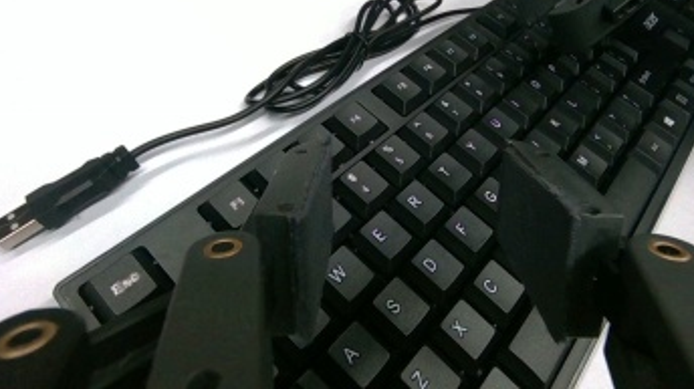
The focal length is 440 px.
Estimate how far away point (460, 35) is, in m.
0.222
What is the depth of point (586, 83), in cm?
21.9
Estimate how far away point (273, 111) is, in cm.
19.3
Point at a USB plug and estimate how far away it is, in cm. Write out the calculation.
Pixel: (57, 202)
Endpoints: (54, 181), (74, 214)
Size in pixels = √((74 − 54)² + (214 − 181)²) = 39 px
True size ≈ 1.3 cm
Depth = focal length × true size / size in pixels = 440 × 1.3 / 39 = 14.7 cm
